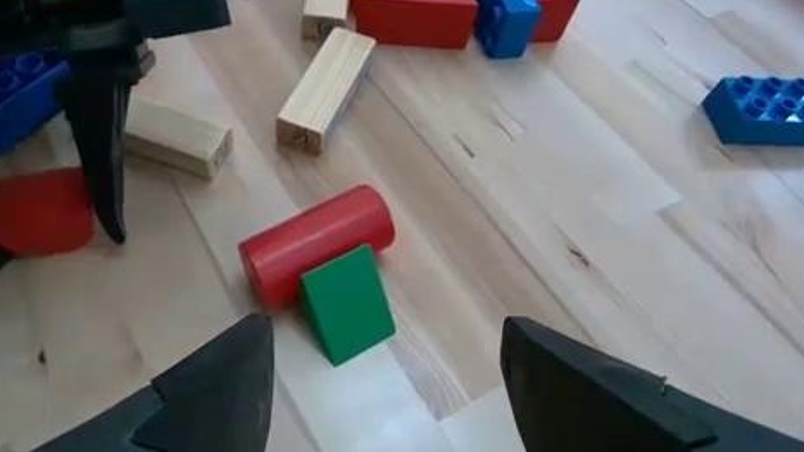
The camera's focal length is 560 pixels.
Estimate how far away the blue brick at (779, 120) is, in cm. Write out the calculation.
Physical span ≈ 3.4 cm
Endpoints: (779, 144), (781, 80)
Apparent span = sqrt((781 - 779)^2 + (144 - 80)^2) = 64 px
Distance = focal length * physical span / apparent span = 560 * 3.4 / 64 = 29.8 cm
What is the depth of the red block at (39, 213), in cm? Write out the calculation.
Physical span ≈ 3.3 cm
Endpoints: (33, 175), (46, 255)
Apparent span = sqrt((46 - 33)^2 + (255 - 175)^2) = 81 px
Distance = focal length * physical span / apparent span = 560 * 3.3 / 81 = 22.8 cm
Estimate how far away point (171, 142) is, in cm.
25.7
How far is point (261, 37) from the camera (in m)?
0.322
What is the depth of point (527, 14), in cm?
30.4
